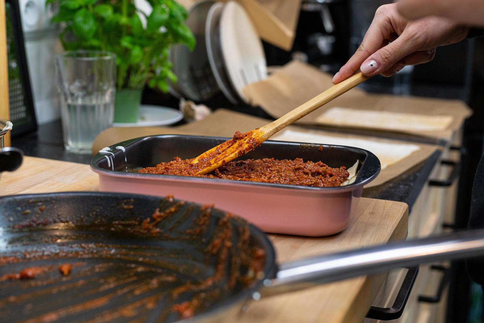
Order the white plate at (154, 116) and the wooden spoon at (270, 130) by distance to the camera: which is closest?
the wooden spoon
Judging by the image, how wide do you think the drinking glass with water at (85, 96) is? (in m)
approximately 0.071 m
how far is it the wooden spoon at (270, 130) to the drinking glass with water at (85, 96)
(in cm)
approximately 31.2 cm
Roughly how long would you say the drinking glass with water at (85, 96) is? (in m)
approximately 0.133 m
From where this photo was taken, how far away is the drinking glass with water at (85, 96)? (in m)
approximately 1.029 m
